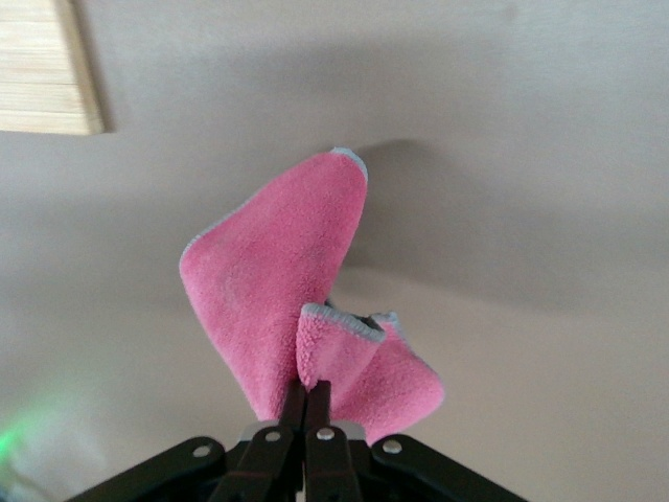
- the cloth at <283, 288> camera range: 19 cm
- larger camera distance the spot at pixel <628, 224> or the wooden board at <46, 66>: The wooden board at <46, 66>
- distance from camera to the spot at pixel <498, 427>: 39 cm
